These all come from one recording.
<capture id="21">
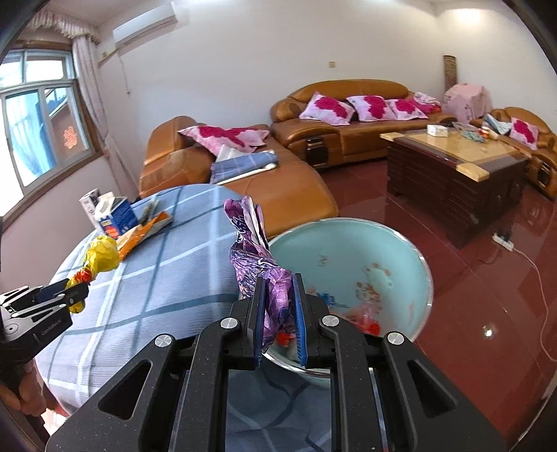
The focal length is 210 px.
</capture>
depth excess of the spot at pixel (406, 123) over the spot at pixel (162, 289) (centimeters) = 149
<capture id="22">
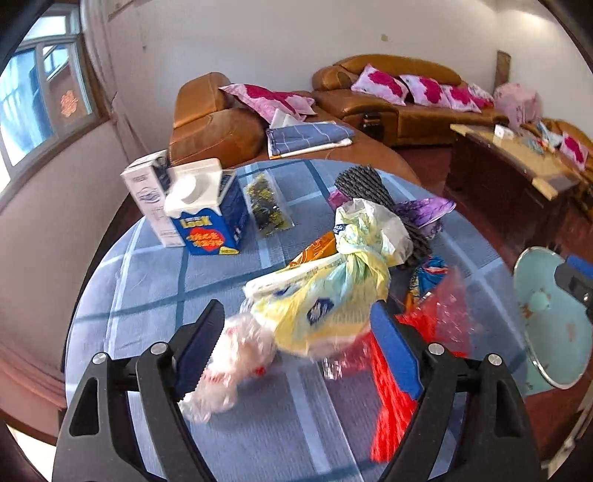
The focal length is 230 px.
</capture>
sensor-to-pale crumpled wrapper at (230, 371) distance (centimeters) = 14
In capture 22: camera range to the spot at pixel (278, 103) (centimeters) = 113
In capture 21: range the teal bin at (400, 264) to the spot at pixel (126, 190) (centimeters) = 281
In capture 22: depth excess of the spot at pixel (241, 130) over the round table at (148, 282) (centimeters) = 70
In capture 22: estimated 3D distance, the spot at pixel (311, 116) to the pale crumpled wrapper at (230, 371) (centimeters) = 167
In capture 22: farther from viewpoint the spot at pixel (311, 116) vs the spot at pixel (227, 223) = spot at pixel (311, 116)
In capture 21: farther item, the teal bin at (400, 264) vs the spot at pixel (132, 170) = spot at pixel (132, 170)
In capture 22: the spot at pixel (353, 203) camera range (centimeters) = 19
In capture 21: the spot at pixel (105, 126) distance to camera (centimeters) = 172
